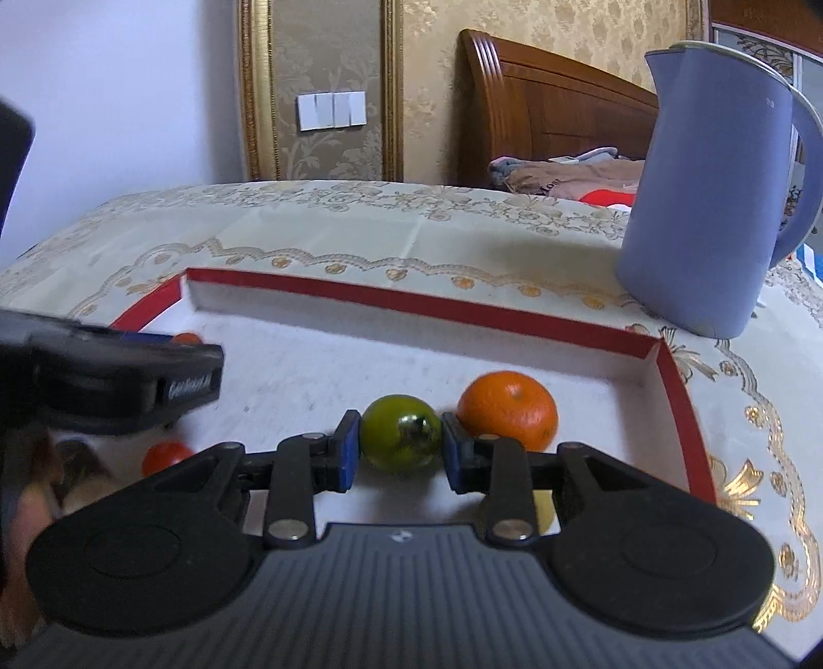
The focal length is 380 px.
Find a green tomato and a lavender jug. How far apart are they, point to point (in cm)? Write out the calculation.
Green tomato: at (401, 430), depth ≈ 12.7 cm
Lavender jug: at (704, 238), depth ≈ 21.8 cm
Gap across the image ≈ 25.1 cm
Depth gap = 21.8 - 12.7 = 9.1 cm
Straight-line distance = √(gap across the image² + depth gap²) = √(25.1² + 9.1²) = 26.7 cm
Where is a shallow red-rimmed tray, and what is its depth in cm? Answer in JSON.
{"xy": [312, 349], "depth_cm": 22.4}
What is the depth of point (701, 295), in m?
0.233
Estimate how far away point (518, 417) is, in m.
0.141
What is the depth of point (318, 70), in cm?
74.1
